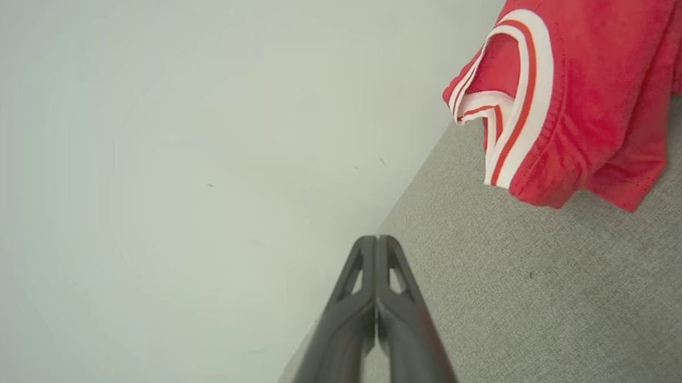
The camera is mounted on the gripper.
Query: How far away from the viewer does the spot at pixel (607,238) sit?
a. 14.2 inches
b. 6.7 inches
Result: b
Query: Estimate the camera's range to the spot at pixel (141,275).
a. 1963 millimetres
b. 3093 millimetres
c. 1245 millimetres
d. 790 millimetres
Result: d
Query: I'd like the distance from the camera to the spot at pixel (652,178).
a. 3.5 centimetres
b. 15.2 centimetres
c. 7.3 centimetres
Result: b
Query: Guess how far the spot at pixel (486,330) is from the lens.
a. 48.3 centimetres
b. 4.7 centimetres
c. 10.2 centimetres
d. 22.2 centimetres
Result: d
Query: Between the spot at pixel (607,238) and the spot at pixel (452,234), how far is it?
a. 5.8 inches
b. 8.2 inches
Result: a
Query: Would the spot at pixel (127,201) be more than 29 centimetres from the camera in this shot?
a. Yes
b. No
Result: a
